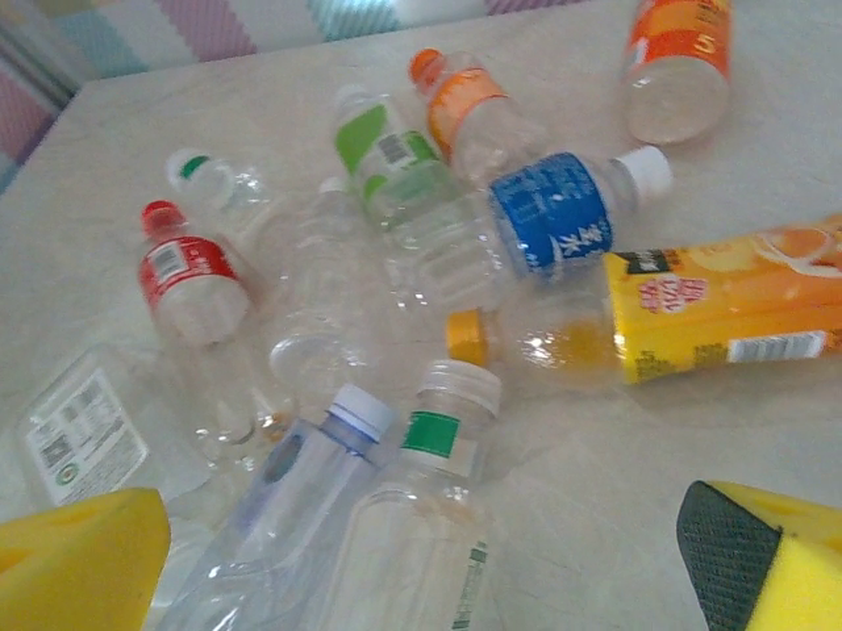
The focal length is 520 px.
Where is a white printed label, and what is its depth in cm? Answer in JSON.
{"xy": [86, 447], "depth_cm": 29.9}
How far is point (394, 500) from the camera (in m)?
0.226
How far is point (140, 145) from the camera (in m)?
0.550
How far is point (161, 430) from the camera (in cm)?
29.2
